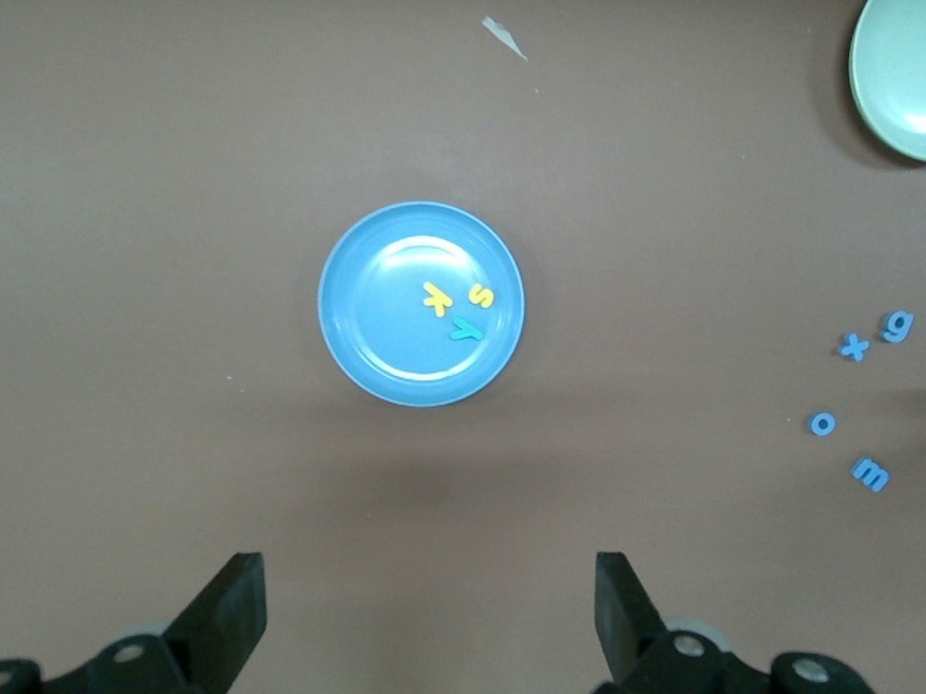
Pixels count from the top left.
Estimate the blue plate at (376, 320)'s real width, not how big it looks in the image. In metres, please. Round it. Somewhere near 0.20 metres.
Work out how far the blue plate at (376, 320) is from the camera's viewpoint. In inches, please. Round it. That's 22 inches.
